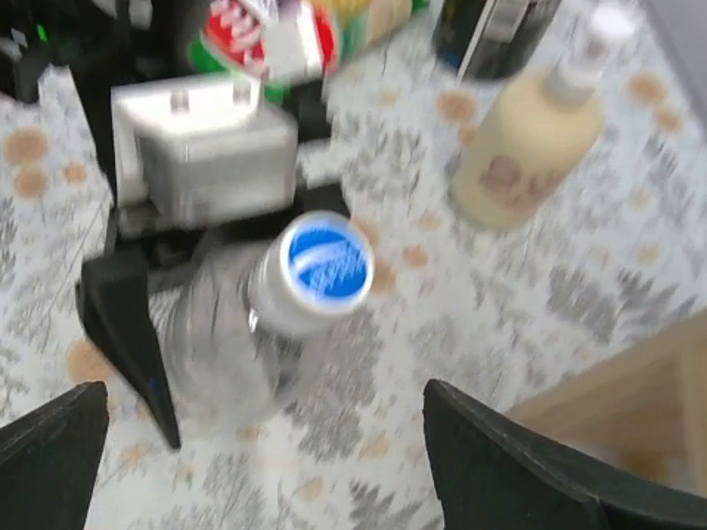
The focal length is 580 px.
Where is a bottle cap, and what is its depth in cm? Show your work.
Pixel: (313, 278)
Edges: (265, 324), (358, 231)
Size in pixels = √((358 − 265)² + (324 − 231)²) = 132 px
Physical size ≈ 3.9 cm
Depth = focal length × physical size ÷ size in pixels = 580 × 3.9 ÷ 132 = 17.1 cm
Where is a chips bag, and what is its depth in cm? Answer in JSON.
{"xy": [362, 0], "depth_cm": 51.4}
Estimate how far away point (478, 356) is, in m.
0.463
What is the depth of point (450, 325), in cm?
47.2
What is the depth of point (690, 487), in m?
0.430
